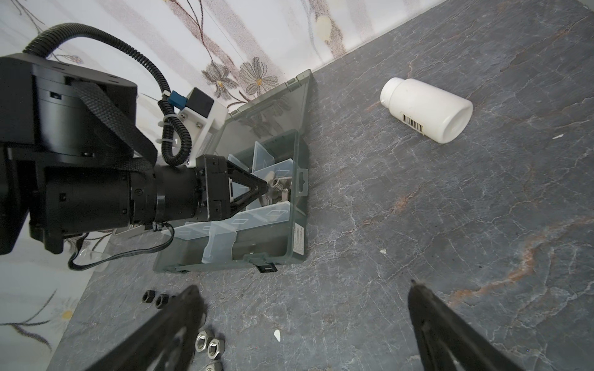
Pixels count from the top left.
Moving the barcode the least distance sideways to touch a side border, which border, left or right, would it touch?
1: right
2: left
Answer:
1
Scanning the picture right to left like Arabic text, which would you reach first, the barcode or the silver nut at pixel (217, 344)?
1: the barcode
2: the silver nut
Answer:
1
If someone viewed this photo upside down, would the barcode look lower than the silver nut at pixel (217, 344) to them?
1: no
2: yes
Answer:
2
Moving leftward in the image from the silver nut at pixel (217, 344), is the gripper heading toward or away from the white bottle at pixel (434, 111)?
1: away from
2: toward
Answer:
1
